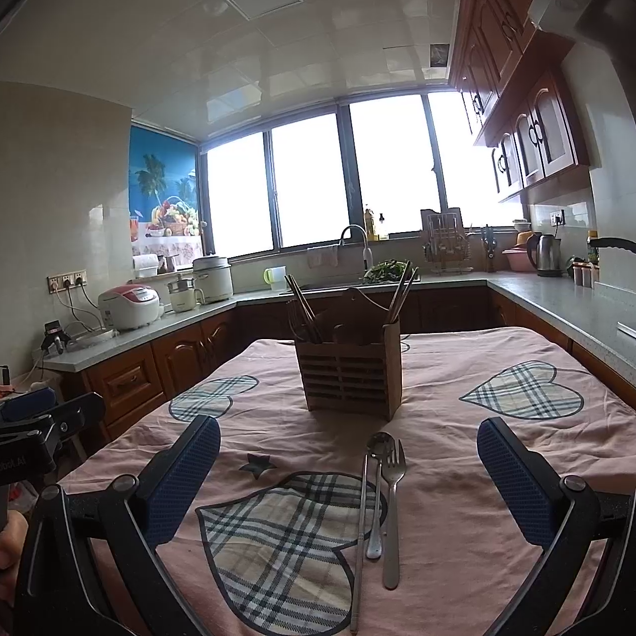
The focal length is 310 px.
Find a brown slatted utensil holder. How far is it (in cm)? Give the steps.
Position in the image: (346, 378)
Edge pixels: (304, 387), (401, 368)
Span in pixels = √((401 - 304)² + (387 - 368)²) = 99 px
Real span ≈ 15.5 cm
Depth = focal length · real span / span in pixels = 310 · 15.5 / 99 = 48.5 cm
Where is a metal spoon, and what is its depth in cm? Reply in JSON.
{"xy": [380, 444], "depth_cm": 35.5}
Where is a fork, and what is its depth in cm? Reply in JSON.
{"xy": [394, 466], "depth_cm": 32.2}
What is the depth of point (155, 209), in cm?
188.3
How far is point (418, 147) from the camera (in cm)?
203.0
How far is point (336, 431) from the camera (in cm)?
41.4
